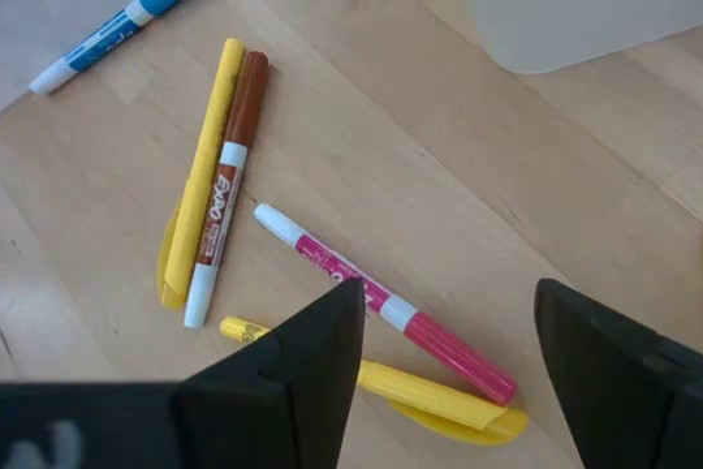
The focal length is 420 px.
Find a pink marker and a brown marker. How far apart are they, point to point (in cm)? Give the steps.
Pink marker: pixel (409, 319), depth ≈ 16.6 cm
Brown marker: pixel (241, 123), depth ≈ 20.3 cm
Gap in the image plane ≈ 12.0 cm
Depth gap = 20.3 − 16.6 = 3.7 cm
Distance = √(gap in the image plane² + depth gap²) = √(12.0² + 3.7²) = 12.6 cm
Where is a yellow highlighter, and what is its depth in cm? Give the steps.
Location: (181, 239)
Opposite edges: (165, 307), (227, 39)
Apparent size = √((227 − 165)² + (307 − 39)²) = 275 px
True size ≈ 13.7 cm
Distance = focal length × true size ÷ apparent size = 420 × 13.7 ÷ 275 = 20.9 cm
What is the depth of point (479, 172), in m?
0.17
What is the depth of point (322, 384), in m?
0.07
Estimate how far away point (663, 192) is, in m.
0.15
